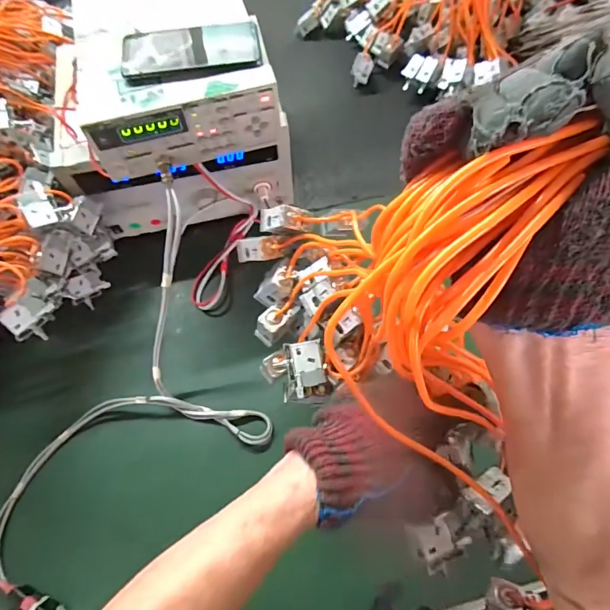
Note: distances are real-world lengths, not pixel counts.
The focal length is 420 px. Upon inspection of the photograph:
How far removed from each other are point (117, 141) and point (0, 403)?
1.298ft

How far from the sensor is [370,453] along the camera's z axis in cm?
27.9

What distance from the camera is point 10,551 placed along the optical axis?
0.503 metres

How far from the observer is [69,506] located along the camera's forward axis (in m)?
0.566

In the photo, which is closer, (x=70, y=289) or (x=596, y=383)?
(x=596, y=383)

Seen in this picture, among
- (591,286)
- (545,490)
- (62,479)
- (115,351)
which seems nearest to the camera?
(591,286)

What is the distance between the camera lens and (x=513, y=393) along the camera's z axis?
0.747ft

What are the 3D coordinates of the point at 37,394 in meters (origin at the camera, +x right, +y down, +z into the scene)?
(-0.376, 0.126, 0.590)

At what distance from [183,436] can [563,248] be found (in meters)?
0.624

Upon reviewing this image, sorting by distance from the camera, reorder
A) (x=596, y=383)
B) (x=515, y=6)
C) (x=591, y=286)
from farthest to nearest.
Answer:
(x=515, y=6) > (x=596, y=383) > (x=591, y=286)

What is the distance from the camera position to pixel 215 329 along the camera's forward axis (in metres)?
0.632

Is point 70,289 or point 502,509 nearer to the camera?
point 502,509

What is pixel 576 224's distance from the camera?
0.177m

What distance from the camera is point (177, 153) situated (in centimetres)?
49.4

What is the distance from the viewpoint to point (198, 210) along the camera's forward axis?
0.647 m

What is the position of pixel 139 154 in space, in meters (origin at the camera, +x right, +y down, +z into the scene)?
(-0.192, -0.175, 0.488)

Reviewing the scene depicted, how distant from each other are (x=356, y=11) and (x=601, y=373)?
858 mm

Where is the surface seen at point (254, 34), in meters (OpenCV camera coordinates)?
(-0.058, -0.313, 0.485)

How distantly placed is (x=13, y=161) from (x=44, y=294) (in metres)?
0.191

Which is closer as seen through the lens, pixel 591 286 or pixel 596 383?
pixel 591 286

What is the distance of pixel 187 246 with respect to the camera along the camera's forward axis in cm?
67.6

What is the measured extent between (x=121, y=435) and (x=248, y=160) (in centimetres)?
44.5

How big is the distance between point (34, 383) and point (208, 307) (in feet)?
0.858
